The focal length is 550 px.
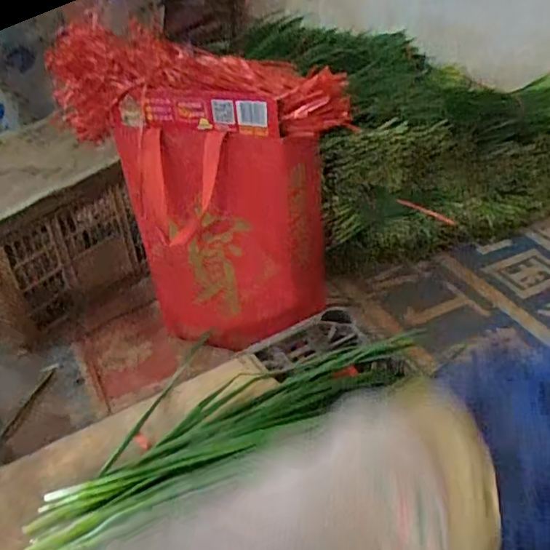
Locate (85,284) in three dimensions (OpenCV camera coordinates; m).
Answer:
(-0.356, 0.018, 1.041)

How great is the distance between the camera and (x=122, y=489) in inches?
17.48

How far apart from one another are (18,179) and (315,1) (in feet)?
4.239

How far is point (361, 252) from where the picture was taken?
3.594 ft

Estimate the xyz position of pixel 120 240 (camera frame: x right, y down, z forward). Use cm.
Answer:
(-30.4, -6.8, 109.2)

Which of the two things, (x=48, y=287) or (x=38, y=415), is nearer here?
(x=38, y=415)

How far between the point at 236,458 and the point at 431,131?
2.742 feet

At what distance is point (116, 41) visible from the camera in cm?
77.6

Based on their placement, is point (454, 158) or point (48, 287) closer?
point (48, 287)

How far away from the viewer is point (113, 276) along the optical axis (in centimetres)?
108.9

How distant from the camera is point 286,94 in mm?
704

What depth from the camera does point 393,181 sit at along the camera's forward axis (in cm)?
106.0

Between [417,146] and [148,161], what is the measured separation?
533mm

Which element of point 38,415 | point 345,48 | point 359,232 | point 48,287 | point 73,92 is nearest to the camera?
point 73,92

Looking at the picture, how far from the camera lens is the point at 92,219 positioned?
102.2cm

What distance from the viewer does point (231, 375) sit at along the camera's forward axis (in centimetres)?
55.9

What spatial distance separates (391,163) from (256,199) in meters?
0.351

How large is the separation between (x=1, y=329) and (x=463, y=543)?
89.2cm

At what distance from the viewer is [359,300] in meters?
1.017

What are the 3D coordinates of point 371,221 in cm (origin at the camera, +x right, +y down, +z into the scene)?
(18.7, -10.4, 107.8)

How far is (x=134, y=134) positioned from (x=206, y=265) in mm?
234

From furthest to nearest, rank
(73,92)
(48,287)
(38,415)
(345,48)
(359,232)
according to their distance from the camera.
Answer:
1. (345,48)
2. (359,232)
3. (48,287)
4. (38,415)
5. (73,92)

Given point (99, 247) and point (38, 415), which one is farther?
point (99, 247)
